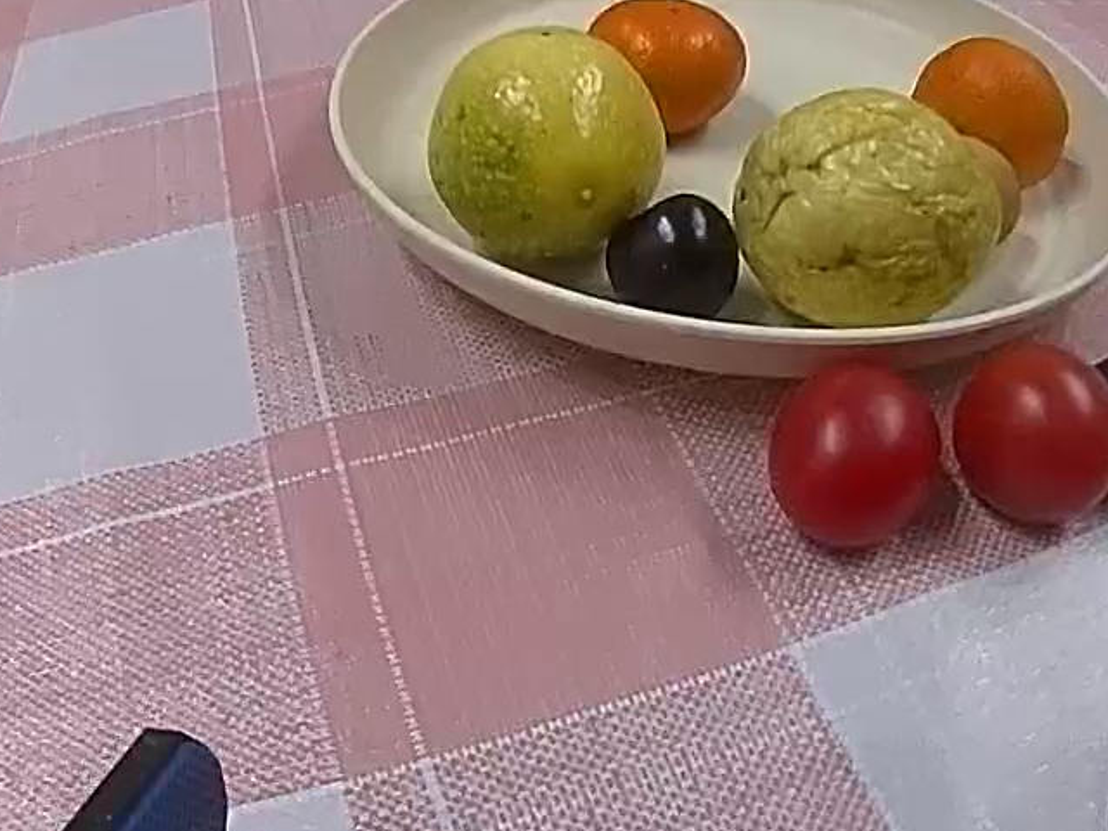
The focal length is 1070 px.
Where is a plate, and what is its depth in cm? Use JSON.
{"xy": [824, 14], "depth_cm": 30.8}
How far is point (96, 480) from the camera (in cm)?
18.0
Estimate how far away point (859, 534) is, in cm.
17.2
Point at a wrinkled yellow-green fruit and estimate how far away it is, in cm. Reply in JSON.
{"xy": [863, 210], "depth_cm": 18.2}
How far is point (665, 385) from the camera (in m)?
0.207
